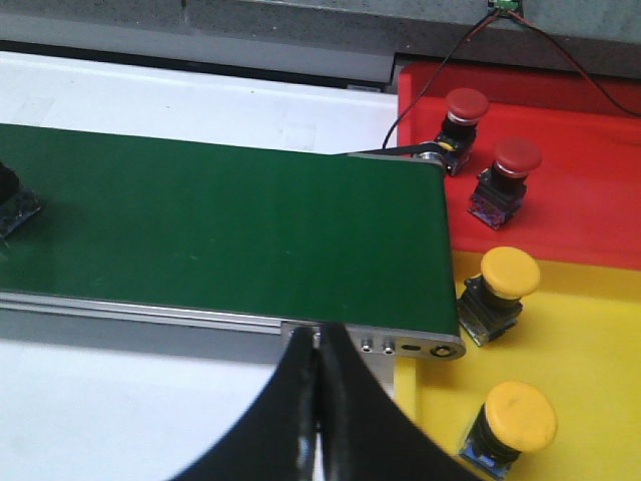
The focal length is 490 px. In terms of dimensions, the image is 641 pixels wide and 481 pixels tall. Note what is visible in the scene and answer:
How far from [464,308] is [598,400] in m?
0.108

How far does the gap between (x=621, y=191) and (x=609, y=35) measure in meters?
0.152

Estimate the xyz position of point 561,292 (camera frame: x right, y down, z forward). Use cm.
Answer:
(19.5, 5.0, 39.7)

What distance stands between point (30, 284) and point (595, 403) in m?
0.382

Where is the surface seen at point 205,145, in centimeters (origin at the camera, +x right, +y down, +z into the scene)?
(-8.8, -6.6, 39.2)

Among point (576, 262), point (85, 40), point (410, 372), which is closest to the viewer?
point (410, 372)

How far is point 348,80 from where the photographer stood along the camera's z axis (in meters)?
0.571

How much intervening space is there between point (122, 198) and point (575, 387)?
348mm

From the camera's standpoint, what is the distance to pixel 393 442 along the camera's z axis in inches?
2.70

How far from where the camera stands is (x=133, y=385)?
34.5cm

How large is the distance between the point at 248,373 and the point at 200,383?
3.4 centimetres

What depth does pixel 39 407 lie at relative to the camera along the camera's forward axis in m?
0.333

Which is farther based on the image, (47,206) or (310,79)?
(310,79)

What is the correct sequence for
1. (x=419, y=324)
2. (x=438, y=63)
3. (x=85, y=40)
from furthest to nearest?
(x=85, y=40) > (x=438, y=63) > (x=419, y=324)

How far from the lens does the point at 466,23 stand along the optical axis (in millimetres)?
482

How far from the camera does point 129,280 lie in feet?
1.030

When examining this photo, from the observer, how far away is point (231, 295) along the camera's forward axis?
1.019 ft

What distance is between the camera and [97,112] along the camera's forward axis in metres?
0.524

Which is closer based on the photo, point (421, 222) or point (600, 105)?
point (421, 222)

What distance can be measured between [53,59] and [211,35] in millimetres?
198

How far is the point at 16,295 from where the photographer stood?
306 mm

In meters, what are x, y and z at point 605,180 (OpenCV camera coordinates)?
(0.279, -0.047, 0.482)

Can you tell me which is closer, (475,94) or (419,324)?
(419,324)
